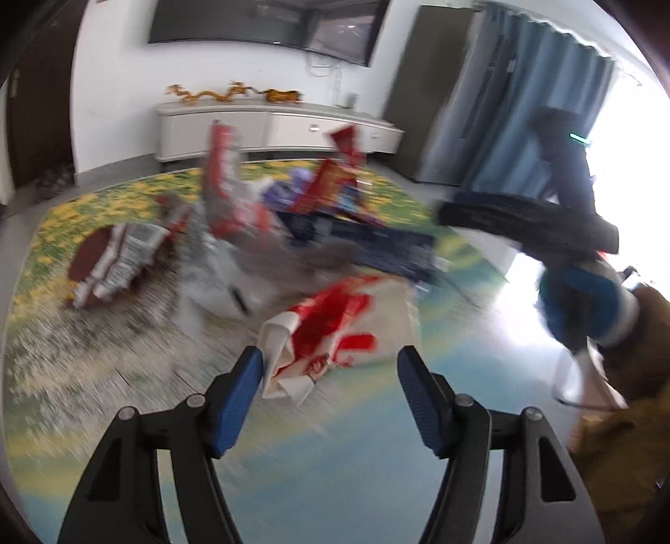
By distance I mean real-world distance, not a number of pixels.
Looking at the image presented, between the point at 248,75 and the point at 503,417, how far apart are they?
1.79m

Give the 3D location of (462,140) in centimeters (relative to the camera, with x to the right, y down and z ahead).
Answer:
(117.3, -127.4, 183.2)

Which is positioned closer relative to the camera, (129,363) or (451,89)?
(129,363)

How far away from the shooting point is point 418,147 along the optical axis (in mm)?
1810

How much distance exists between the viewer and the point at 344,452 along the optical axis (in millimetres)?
130

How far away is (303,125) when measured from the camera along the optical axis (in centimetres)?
137.7

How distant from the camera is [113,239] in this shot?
0.16 m

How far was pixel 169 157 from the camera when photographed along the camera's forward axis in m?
1.03

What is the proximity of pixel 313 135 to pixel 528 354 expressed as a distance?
1664mm

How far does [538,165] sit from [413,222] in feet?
7.82

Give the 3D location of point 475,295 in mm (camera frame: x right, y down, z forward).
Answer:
(172, 15, 272)

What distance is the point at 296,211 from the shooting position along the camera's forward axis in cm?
19.0

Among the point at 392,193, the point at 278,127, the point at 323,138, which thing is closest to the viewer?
the point at 392,193

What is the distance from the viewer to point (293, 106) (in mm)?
1298

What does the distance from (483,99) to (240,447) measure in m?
2.60

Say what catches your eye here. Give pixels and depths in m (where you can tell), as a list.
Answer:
- red-and-white paper bag (335,330)
- blue curtain (528,114)
- brown-and-white wrapper (108,264)
- dark blue box (376,247): 0.182 m

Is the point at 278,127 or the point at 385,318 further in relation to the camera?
the point at 278,127

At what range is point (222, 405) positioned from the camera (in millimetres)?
69
